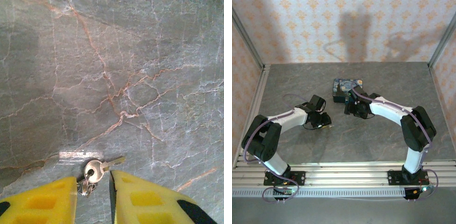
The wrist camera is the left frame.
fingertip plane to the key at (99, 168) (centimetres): 2
